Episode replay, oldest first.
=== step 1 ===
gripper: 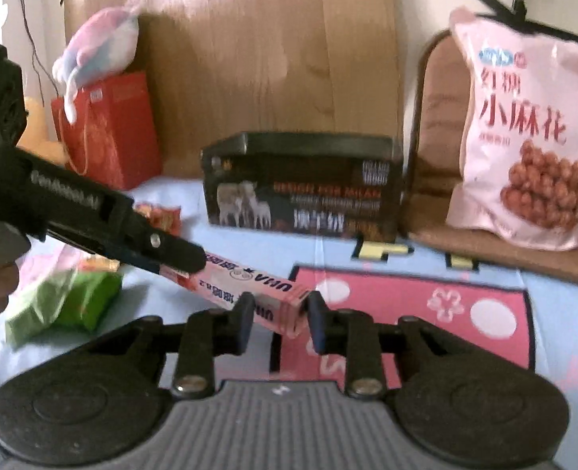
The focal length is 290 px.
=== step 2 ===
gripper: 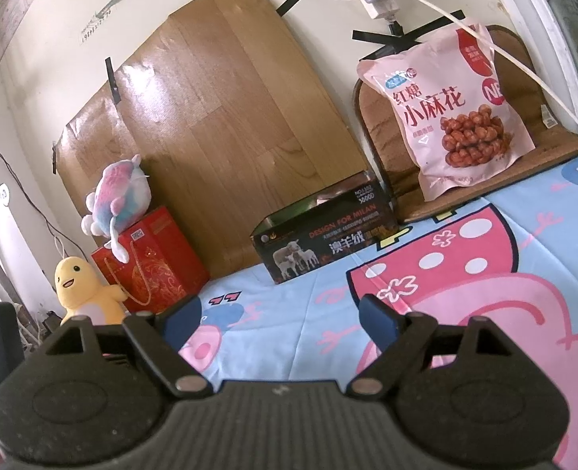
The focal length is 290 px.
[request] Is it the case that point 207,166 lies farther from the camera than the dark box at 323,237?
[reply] Yes.
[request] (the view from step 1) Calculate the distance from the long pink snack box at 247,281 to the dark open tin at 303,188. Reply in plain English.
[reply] Approximately 15 centimetres.
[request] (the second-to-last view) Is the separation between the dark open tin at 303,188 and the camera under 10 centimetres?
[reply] No.
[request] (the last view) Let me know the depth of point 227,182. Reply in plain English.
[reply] It's roughly 57 centimetres from the lens.
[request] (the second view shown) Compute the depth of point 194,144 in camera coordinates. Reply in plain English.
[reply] Maybe 55 centimetres.
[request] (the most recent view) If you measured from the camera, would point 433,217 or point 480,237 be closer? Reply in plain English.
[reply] Point 480,237, I think.
